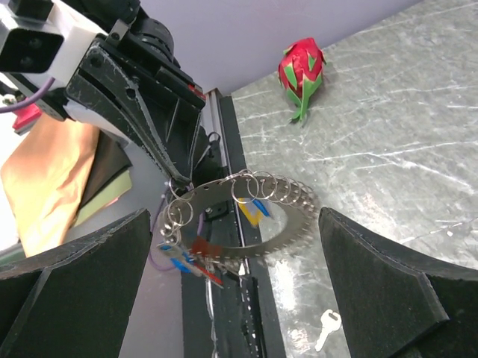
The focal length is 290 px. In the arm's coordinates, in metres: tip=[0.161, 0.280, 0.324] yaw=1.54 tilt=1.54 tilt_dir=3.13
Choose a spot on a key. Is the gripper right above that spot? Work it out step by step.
Key: at (331, 320)
Where the gripper would land: (339, 329)
Gap right in the picture ≈ -0.009 m
Gap up in the picture ≈ 0.012 m
Picture right, in the arm's axes = (cos(yaw), sin(yaw)) = (cos(1.54), sin(1.54)) = (0.031, 1.000)
Picture up, in the arm's axes = (-sin(yaw), cos(yaw)) = (-1.000, 0.031)
Move = gap right * picture right + gap up * picture up = -0.009 * (0.031, 1.000) + 0.012 * (-1.000, 0.031) = (-0.012, -0.009) m
New position = tip + move = (0.161, 0.280) + (-0.012, -0.009) = (0.149, 0.271) m
Distance to move = sqrt((-0.012)^2 + (-0.009)^2) = 0.015 m
Lined up (within 0.02 m)? 0.015 < 0.02, so yes
